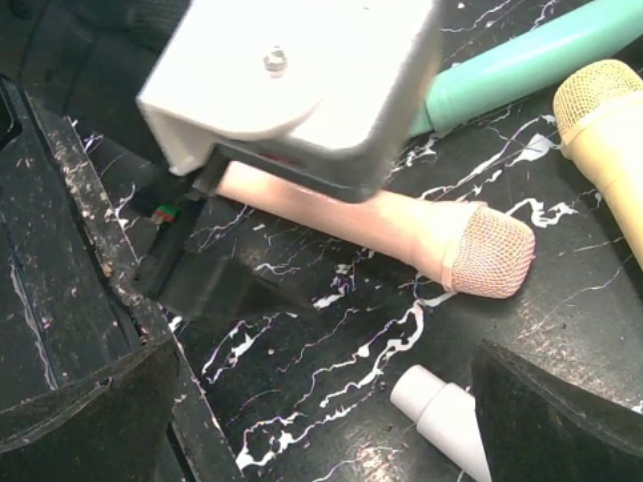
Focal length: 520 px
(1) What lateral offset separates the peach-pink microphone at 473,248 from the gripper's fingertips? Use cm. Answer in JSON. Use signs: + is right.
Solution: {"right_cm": 7.2}
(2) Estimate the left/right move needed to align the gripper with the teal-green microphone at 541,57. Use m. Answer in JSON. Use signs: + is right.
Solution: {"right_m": 0.119}
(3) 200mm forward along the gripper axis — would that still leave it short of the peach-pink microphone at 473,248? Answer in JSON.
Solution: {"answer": false}
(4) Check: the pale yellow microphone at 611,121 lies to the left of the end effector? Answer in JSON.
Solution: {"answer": false}
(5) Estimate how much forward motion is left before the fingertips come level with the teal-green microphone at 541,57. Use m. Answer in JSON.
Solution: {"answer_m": 0.199}
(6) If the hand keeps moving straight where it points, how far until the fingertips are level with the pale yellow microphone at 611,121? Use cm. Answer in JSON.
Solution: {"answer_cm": 13.8}
